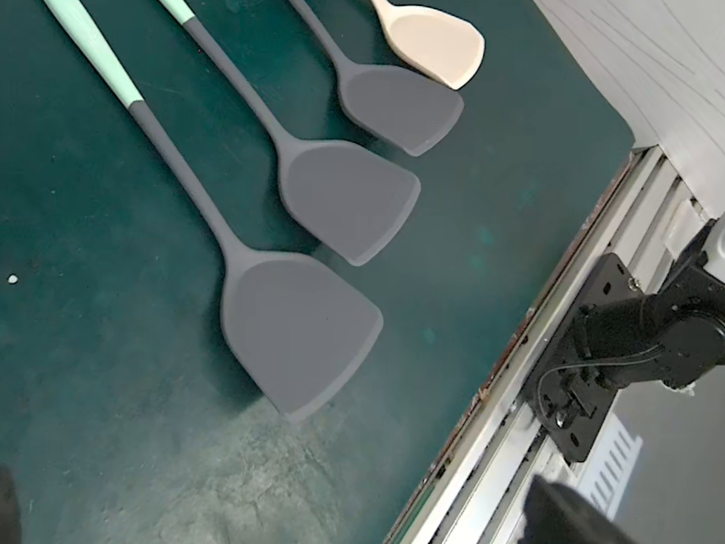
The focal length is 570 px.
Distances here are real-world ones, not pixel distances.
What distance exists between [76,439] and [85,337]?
4.9cm

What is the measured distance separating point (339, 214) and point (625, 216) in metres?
0.389

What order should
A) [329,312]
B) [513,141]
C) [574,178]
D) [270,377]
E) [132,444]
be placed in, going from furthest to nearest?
[574,178], [513,141], [329,312], [270,377], [132,444]

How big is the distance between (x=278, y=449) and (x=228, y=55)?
258mm

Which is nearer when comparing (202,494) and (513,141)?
(202,494)

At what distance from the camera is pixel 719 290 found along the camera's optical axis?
16.88 inches

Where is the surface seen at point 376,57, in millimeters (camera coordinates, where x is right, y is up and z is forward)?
(11, 178, 494)

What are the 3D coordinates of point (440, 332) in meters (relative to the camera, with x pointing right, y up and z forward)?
(0.055, -0.041, 0.460)

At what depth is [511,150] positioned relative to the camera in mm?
572

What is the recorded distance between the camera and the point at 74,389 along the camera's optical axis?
293 millimetres

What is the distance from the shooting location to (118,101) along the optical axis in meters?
0.340

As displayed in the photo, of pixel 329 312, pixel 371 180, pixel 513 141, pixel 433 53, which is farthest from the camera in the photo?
pixel 513 141

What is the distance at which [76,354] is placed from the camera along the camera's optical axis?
11.69 inches

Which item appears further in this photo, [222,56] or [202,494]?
[222,56]

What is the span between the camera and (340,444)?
386mm

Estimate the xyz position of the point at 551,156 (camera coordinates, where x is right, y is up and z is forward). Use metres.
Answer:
(0.186, 0.113, 0.608)

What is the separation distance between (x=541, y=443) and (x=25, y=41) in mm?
466

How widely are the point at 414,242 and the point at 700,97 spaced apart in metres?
0.428

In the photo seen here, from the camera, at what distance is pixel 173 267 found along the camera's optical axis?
0.340 metres

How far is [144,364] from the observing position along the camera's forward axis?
0.318 m

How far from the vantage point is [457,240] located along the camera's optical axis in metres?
0.496

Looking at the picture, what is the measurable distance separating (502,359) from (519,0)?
0.397 meters
